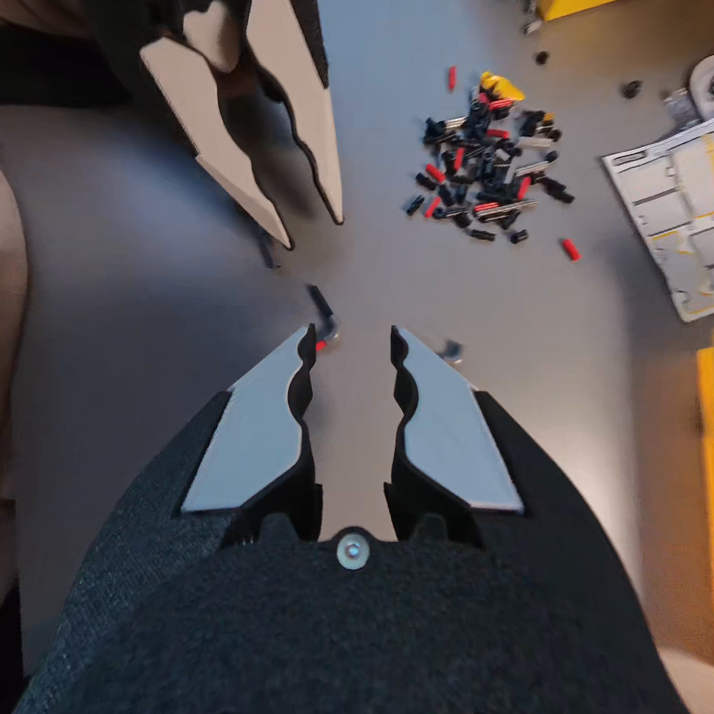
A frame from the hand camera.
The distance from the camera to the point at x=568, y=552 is 0.055 m.
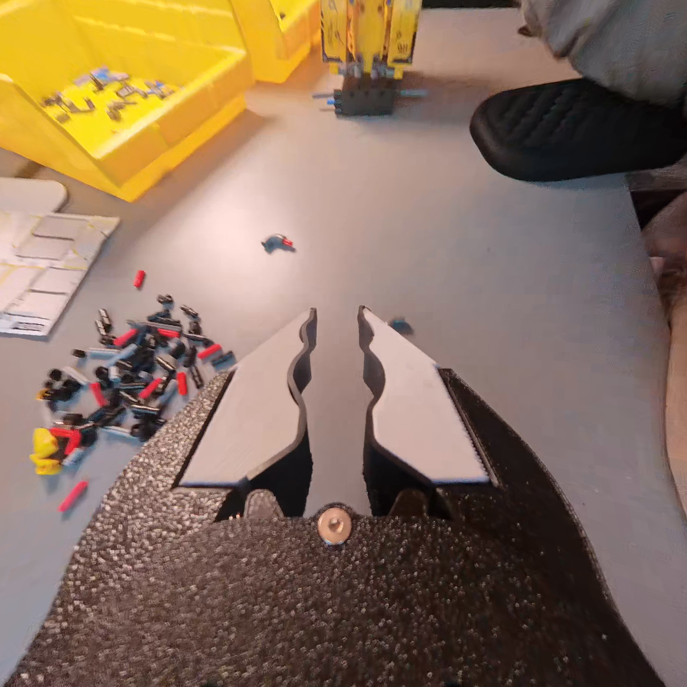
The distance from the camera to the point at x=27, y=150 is 0.299 m.
